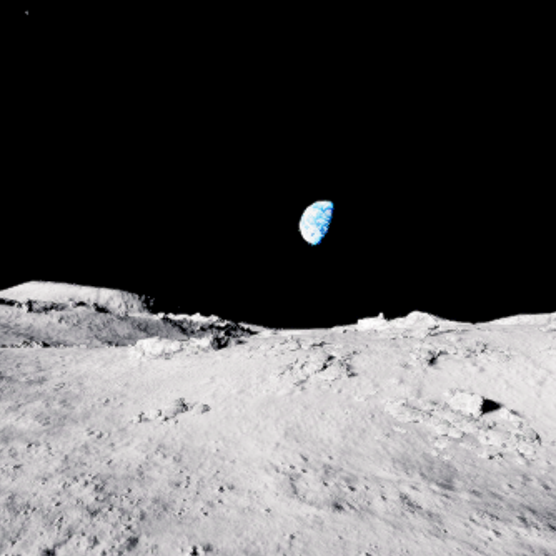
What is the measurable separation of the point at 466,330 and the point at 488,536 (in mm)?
33232

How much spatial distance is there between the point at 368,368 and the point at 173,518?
24.3 metres

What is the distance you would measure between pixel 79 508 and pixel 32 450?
11661mm

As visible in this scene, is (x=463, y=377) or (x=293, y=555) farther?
(x=463, y=377)

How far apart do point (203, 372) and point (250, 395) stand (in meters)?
10.3

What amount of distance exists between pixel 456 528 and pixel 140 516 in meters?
13.0

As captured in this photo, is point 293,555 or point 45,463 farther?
point 45,463

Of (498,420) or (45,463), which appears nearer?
(45,463)

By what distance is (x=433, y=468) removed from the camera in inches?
1046

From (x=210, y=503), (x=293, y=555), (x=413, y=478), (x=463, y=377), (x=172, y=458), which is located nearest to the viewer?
(x=293, y=555)

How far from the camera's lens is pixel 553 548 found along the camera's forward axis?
17513 millimetres

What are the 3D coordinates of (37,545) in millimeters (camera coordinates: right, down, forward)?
(-8743, 9935, 19161)

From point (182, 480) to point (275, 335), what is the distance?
39819mm

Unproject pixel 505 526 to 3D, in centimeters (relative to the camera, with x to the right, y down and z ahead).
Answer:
(928, 1021, 1950)

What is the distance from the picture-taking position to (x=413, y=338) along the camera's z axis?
163 ft

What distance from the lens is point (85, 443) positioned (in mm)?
34018

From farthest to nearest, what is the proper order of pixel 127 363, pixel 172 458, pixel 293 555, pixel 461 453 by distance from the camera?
1. pixel 127 363
2. pixel 172 458
3. pixel 461 453
4. pixel 293 555

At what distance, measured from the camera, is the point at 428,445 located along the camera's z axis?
29.6 metres

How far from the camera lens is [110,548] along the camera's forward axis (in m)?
18.7

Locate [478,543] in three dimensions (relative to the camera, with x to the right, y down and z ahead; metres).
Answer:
(7.60, 10.11, 18.09)

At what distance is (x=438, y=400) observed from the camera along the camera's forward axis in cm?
3553

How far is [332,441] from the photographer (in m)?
31.3

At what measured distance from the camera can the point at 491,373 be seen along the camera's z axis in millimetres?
38916
